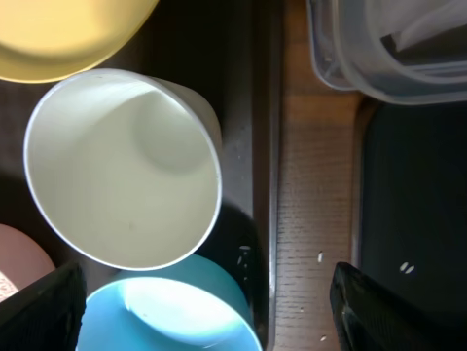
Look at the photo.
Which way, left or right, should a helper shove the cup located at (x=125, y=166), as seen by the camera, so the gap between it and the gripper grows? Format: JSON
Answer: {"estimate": "left"}
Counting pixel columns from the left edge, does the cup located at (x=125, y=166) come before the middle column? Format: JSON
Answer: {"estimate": "yes"}
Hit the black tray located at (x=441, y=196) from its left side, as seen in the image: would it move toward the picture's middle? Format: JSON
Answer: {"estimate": "no"}
